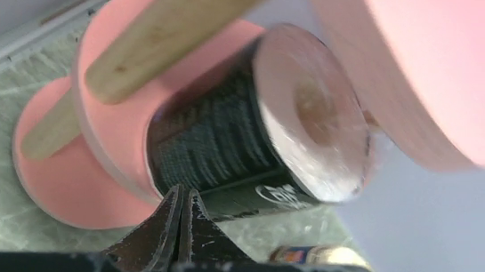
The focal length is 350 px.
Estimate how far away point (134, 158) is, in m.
0.227
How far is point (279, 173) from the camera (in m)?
0.161
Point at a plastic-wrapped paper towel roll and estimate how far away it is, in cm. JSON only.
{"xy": [268, 135], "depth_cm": 15.6}
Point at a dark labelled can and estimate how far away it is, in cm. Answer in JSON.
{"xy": [213, 144], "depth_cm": 18.0}
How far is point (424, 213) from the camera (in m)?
0.620
